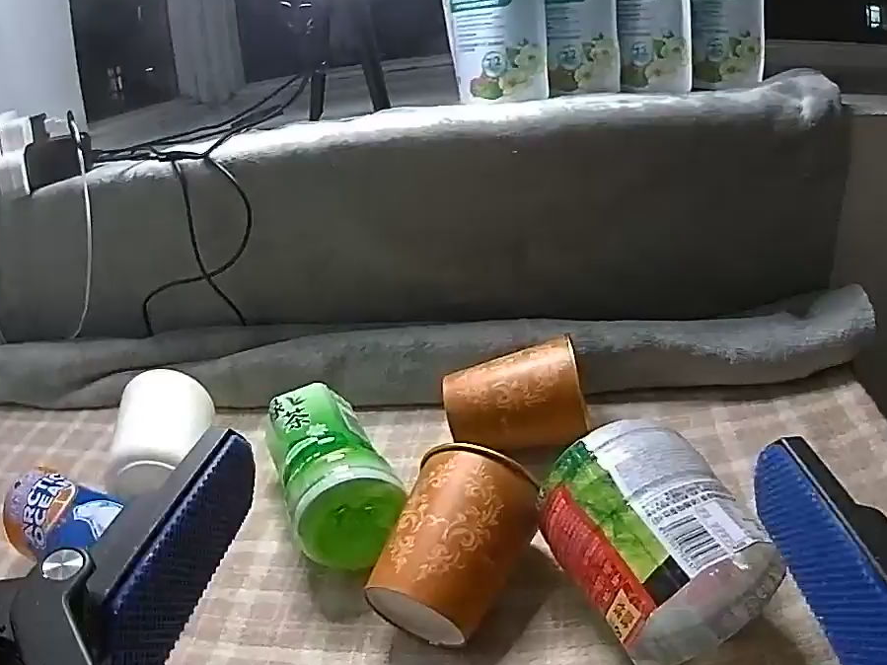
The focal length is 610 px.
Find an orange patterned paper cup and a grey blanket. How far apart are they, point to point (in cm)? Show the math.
Orange patterned paper cup: at (472, 516), depth ≈ 26.1 cm
Grey blanket: at (811, 333), depth ≈ 39.3 cm
Offset in the image plane ≈ 24.4 cm
Depth offset = 39.3 - 26.1 = 13.2 cm
Total distance = √(offset in the image plane² + depth offset²) = √(24.4² + 13.2²) = 27.7 cm
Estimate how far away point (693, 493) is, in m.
0.227
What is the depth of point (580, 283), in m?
0.455
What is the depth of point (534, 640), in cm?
24.8
